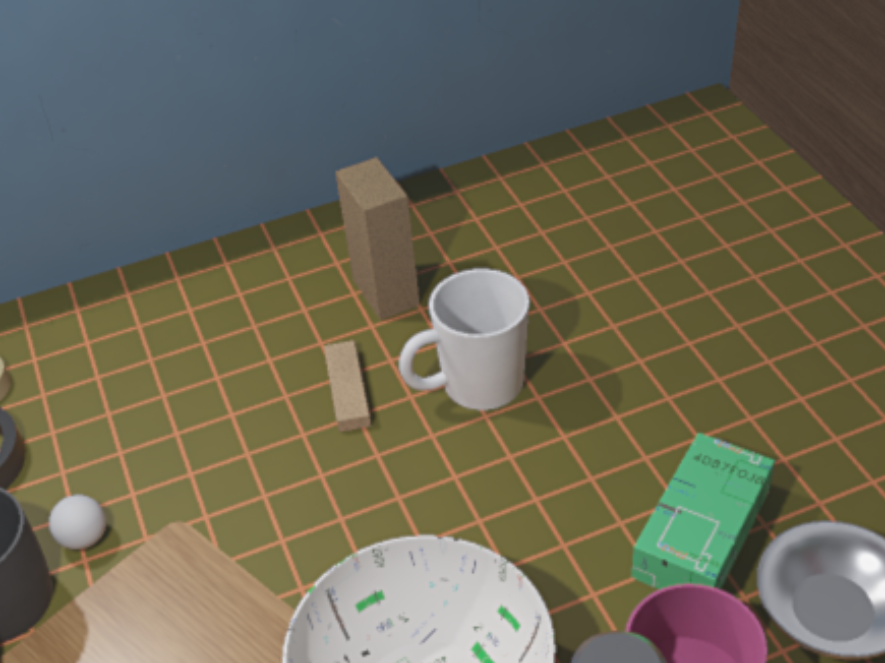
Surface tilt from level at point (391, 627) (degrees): 45
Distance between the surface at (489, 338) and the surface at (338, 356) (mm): 155
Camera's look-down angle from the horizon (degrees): 44
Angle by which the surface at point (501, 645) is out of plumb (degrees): 43
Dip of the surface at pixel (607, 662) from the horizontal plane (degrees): 0
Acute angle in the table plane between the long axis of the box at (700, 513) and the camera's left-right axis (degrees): 60
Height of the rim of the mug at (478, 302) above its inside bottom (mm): 80
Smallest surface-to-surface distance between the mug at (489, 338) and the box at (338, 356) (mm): 38
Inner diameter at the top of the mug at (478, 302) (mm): 71
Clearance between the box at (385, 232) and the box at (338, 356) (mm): 41
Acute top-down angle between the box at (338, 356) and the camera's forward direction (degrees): 7
